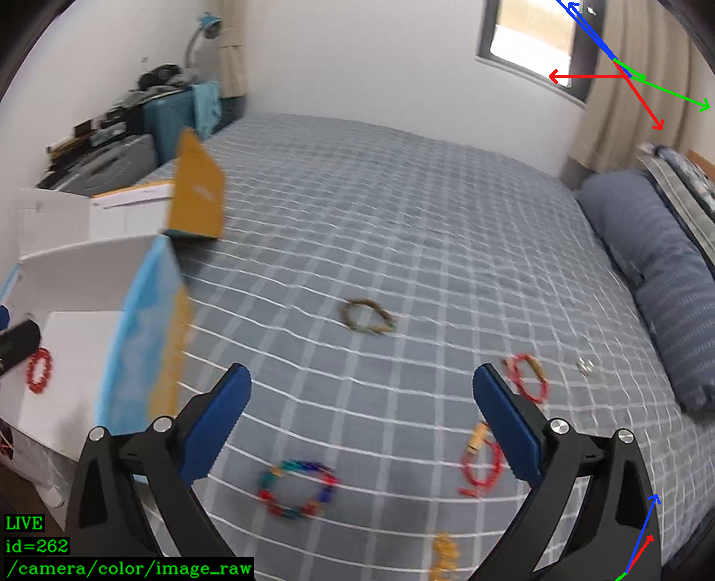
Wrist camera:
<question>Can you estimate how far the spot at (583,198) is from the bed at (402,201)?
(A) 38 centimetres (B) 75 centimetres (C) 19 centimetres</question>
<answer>B</answer>
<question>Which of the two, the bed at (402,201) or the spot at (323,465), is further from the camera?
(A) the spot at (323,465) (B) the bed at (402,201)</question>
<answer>B</answer>
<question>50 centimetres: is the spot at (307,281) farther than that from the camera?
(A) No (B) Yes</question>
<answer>A</answer>
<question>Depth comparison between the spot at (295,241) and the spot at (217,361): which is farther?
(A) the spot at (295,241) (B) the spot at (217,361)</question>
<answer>A</answer>
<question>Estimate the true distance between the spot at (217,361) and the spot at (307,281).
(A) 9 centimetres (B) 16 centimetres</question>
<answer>B</answer>
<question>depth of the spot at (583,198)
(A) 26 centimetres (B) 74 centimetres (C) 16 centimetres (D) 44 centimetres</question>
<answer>B</answer>
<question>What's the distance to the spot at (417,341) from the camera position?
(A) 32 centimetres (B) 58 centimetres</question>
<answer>A</answer>
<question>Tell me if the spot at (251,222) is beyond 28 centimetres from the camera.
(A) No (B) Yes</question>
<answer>B</answer>
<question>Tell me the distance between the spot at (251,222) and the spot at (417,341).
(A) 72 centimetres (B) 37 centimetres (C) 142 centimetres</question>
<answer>B</answer>
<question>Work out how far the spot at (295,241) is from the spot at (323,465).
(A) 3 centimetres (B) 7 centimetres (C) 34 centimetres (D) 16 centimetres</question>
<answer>C</answer>
